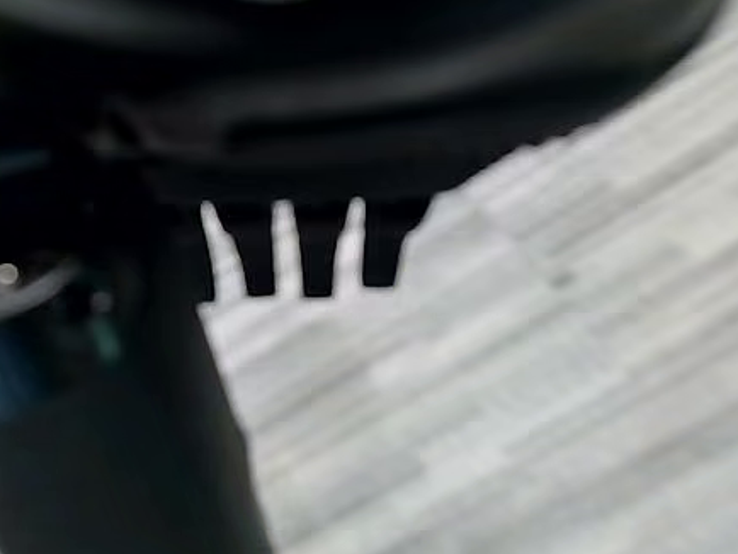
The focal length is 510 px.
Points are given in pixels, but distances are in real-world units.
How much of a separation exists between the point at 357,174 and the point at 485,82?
0.80 inches

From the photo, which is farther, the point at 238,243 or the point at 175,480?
the point at 238,243

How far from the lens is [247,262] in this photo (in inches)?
5.60

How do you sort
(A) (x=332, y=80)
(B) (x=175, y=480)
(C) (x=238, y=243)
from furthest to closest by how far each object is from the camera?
1. (C) (x=238, y=243)
2. (B) (x=175, y=480)
3. (A) (x=332, y=80)

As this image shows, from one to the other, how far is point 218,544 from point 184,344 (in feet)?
0.12

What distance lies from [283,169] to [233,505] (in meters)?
0.06

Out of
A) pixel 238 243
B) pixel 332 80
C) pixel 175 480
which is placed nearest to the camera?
pixel 332 80

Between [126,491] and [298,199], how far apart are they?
0.05 meters

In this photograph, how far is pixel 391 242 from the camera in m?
0.14

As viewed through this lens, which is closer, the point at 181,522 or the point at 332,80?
the point at 332,80

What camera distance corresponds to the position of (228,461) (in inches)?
3.35

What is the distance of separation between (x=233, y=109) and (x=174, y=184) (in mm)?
21

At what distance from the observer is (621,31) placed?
0.181ft

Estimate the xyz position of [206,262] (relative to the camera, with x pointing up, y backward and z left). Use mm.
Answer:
(4, -138, 45)

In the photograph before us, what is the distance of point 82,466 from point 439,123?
6.2 centimetres

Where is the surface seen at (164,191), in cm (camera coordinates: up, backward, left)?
(1.2, -7.1, 2.9)

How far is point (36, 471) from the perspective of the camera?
61 mm

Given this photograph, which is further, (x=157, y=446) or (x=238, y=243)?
(x=238, y=243)

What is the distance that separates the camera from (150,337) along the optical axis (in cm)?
7.0

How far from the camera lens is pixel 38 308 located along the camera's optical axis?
0.06m

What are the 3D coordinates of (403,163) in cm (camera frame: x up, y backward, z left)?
(1.5, -6.9, -0.4)

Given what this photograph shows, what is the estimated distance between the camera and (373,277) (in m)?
0.16

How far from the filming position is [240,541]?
0.289 feet
